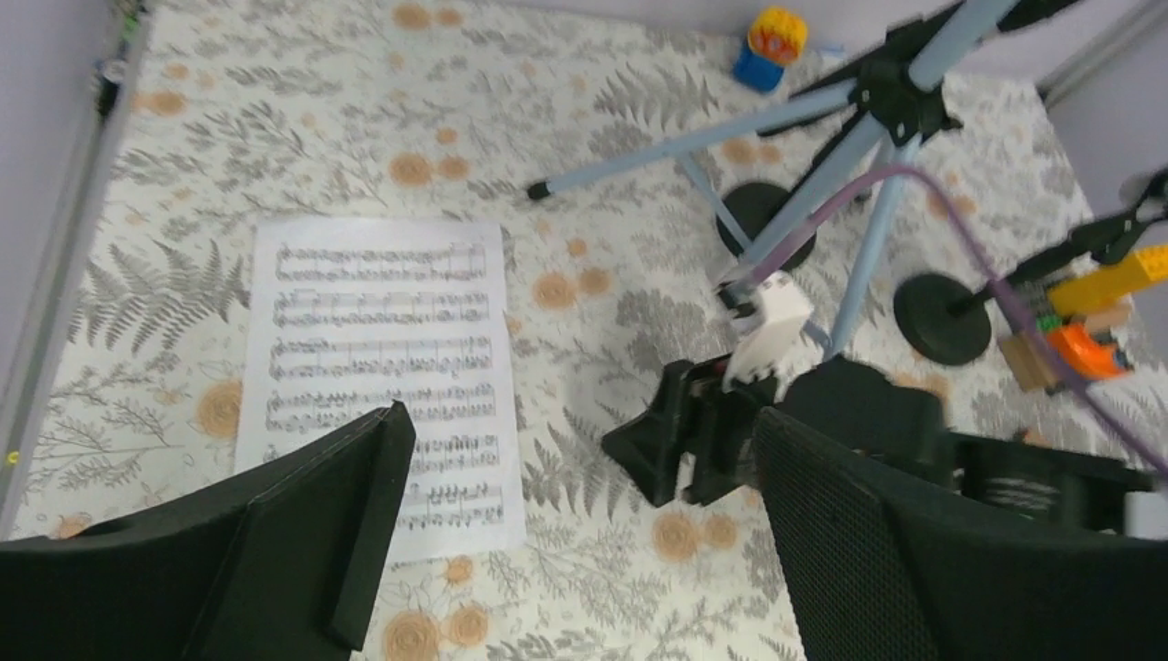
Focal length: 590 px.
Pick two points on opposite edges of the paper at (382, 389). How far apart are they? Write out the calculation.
True span ≈ 20.9 cm
Edges: (244, 389), (513, 389)
Span in the image = 513 - 244 = 269 px
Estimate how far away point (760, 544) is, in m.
0.502
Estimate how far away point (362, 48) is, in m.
0.608
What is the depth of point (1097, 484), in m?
0.268
